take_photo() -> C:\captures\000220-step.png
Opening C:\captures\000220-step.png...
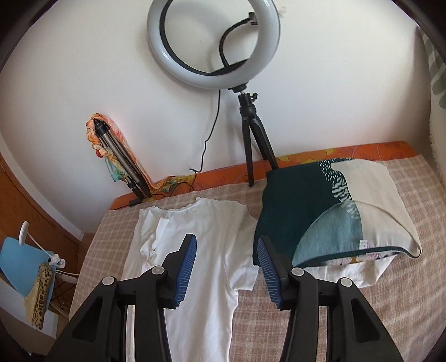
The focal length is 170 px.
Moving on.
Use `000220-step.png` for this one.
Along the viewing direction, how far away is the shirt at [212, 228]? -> ~35.4 centimetres
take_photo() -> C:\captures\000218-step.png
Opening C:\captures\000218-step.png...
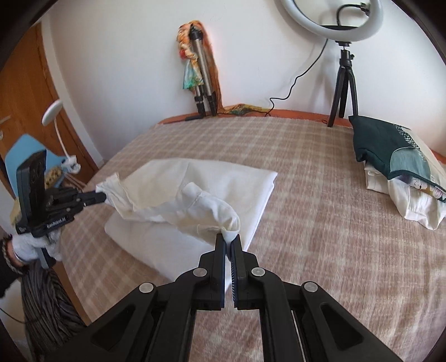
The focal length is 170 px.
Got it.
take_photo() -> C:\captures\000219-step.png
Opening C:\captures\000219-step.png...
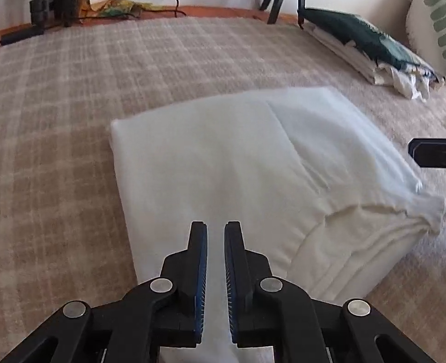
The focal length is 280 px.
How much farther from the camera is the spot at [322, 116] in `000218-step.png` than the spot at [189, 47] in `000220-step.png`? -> 13.6 centimetres
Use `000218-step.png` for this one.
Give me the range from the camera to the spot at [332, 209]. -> ~19.0 centimetres
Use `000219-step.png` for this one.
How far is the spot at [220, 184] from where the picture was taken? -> ~16.0 centimetres
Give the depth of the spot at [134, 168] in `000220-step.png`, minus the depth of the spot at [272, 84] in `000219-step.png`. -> 17.2 centimetres
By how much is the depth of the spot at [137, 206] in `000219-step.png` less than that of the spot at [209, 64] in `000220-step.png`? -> 13.7 centimetres
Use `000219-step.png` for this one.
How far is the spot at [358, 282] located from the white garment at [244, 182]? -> ~9.5 centimetres
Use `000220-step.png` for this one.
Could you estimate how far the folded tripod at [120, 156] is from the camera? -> ~43.5 centimetres
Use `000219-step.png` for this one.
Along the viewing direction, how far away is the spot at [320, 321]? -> ~7.2 centimetres
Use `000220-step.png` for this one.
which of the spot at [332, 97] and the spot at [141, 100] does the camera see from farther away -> The spot at [141, 100]
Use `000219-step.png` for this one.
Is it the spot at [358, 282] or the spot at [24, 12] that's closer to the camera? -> The spot at [358, 282]
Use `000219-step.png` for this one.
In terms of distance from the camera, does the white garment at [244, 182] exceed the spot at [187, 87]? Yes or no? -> No
